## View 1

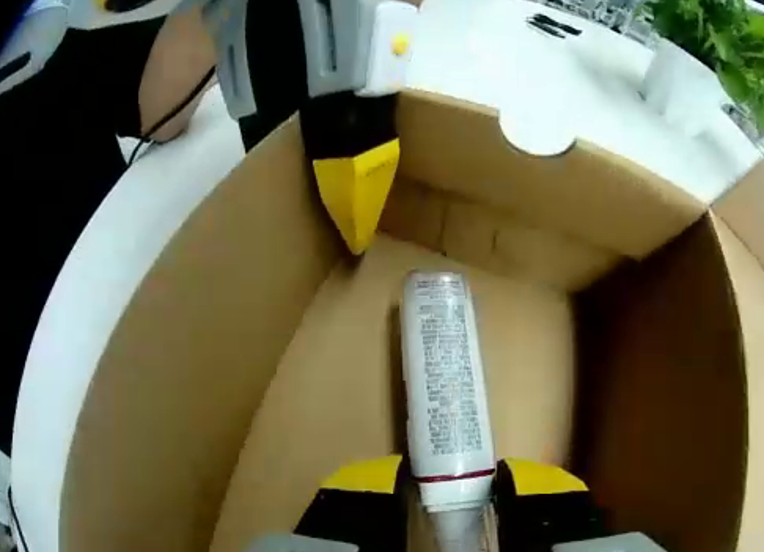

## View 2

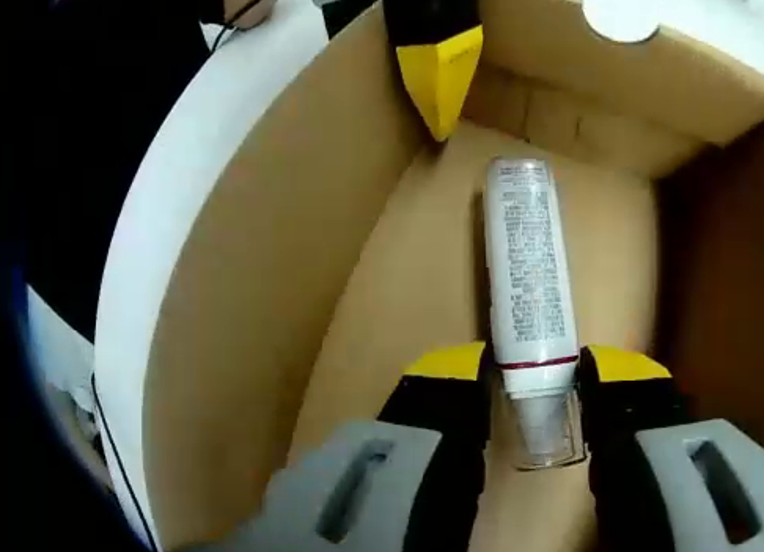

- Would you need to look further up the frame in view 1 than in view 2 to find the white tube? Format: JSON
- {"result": "no"}
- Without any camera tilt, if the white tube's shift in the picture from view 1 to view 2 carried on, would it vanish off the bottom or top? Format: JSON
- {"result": "top"}
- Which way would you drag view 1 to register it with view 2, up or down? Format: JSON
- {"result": "up"}
